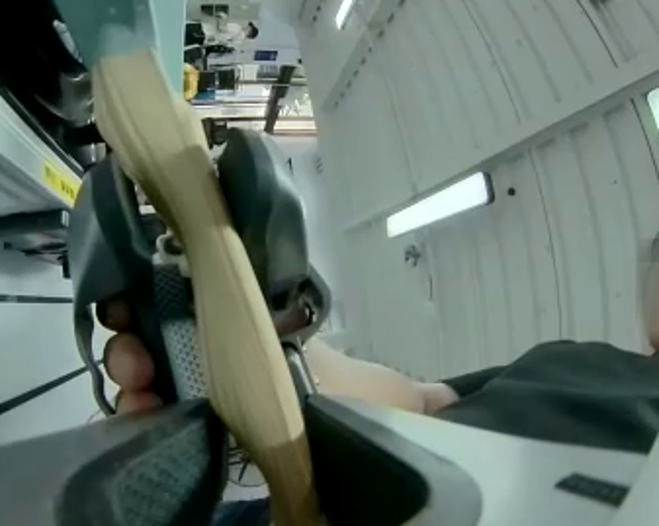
- the point at [395, 333] depth (from camera): 11.2 feet
- camera-nearest of the point at [327, 200] and the point at [470, 280]: the point at [470, 280]
- the point at [81, 169] range from camera: 0.4 feet
- foreground pick, the point at [347, 345] vs the point at [349, 38]: the point at [349, 38]
- depth to the point at [362, 28]: 9.4 feet
